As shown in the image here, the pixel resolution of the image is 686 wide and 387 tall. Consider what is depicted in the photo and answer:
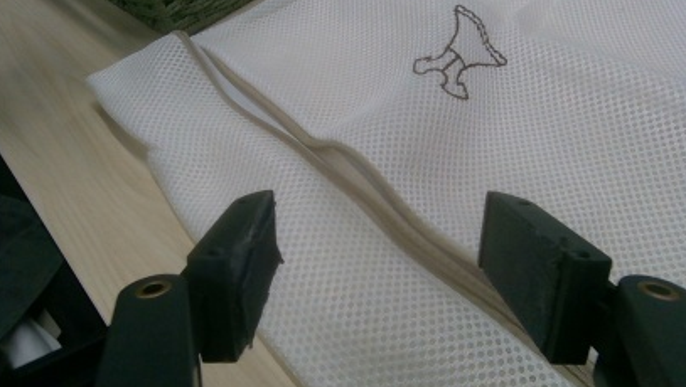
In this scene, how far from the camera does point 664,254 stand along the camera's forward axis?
178 mm

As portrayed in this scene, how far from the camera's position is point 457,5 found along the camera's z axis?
27.7 centimetres

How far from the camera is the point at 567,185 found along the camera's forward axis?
0.20 meters

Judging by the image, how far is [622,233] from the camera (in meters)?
0.19

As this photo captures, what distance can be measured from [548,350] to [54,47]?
16.18 inches

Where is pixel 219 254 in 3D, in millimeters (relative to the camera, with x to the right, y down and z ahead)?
(-23, 11, 68)

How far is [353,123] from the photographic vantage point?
231mm

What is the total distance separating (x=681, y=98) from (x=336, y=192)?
0.22 metres

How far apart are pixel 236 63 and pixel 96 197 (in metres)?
0.13

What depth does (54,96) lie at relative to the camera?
282 millimetres

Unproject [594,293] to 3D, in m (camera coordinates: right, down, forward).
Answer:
(0.047, 0.019, 0.068)

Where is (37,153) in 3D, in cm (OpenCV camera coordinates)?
(-21.1, -2.7, 25.2)

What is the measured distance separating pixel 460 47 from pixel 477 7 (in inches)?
1.99

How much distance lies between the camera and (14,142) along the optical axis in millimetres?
259

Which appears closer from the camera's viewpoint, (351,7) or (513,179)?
(513,179)

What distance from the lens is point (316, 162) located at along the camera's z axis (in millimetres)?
222

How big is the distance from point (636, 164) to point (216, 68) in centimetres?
27.9

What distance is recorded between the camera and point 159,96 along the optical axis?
0.26m

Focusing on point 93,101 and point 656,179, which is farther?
point 93,101

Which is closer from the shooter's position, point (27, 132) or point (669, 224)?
point (669, 224)

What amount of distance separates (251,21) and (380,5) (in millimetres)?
107
